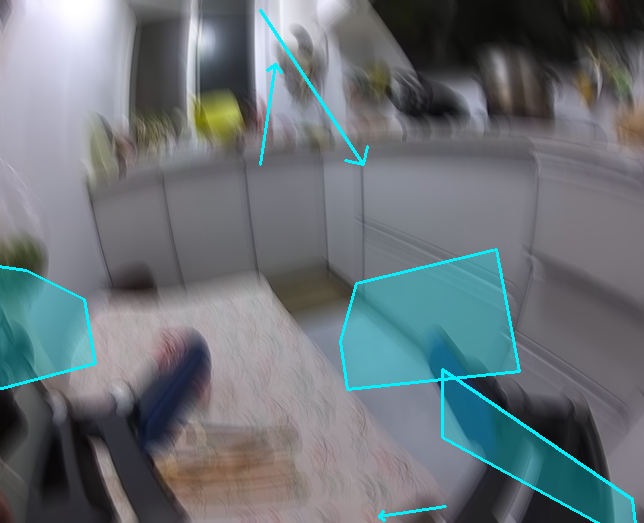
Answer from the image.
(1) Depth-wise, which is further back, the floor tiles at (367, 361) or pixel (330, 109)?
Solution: pixel (330, 109)
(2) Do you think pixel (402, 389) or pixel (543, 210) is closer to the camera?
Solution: pixel (543, 210)
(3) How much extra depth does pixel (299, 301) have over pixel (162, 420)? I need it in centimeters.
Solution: 129.8 cm
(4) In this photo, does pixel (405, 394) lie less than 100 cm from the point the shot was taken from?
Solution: yes
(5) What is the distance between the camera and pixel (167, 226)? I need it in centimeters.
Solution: 113.5 cm
